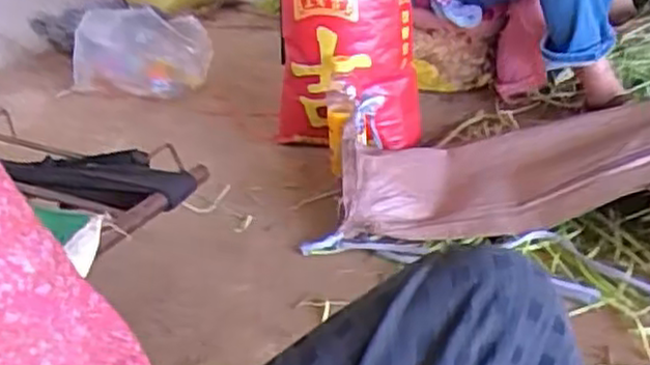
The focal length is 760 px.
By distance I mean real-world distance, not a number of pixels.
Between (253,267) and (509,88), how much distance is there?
0.768 m

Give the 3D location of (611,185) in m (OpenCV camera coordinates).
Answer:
(0.445, 0.004, 1.166)

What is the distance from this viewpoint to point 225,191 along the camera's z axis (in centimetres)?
138.1

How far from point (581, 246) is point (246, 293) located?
1.664ft

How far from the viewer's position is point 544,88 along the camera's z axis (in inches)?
63.55

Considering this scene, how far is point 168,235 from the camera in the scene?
50.14 inches

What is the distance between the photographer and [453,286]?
40.1 centimetres

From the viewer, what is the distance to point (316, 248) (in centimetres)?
119.9

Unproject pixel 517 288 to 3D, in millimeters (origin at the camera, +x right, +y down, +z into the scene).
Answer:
(102, 56, 398)

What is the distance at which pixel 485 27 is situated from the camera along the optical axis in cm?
172.0

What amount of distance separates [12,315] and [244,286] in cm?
93.9

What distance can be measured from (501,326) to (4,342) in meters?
0.266

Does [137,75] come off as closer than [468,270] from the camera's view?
No

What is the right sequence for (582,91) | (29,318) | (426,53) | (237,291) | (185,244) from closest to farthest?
(29,318), (237,291), (185,244), (582,91), (426,53)

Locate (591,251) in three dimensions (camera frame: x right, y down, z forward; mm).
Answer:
(399, 103, 1125)

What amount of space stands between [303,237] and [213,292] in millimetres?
183

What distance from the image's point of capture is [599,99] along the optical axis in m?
1.613

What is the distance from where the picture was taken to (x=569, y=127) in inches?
52.32

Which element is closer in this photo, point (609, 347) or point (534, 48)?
point (609, 347)

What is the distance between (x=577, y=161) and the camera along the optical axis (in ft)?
4.084

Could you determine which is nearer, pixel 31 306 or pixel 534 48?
pixel 31 306

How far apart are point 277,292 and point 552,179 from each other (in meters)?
0.481

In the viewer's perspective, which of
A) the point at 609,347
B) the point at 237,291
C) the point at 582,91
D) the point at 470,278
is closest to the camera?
the point at 470,278
